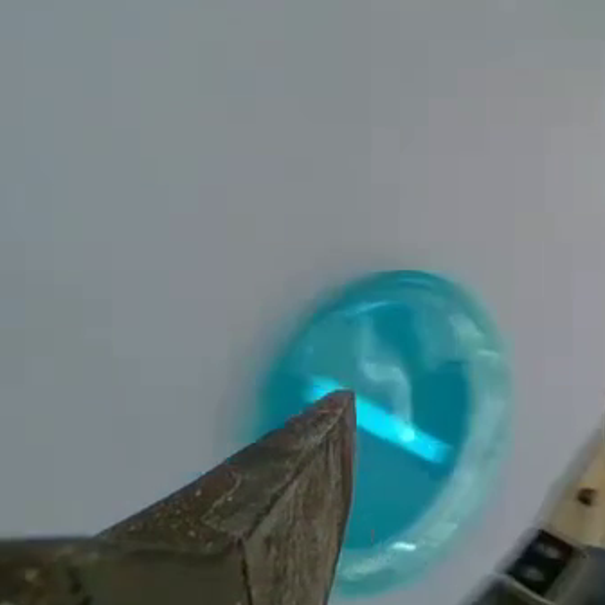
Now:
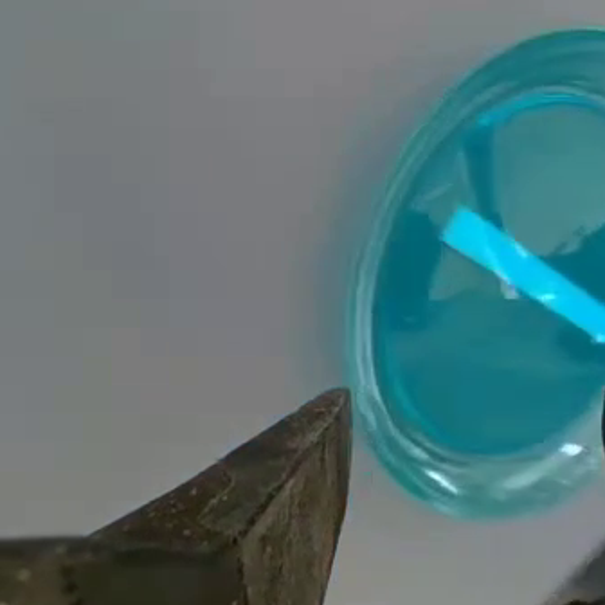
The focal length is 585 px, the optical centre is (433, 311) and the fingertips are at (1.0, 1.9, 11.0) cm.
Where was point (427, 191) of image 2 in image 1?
[296, 362]
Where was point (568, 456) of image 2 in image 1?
[404, 551]
